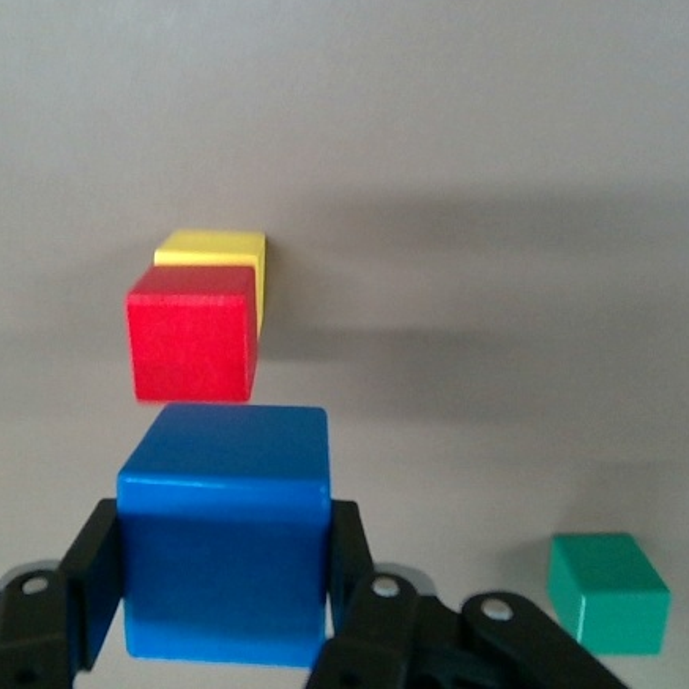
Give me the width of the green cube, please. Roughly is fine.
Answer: Maybe 7 centimeters.
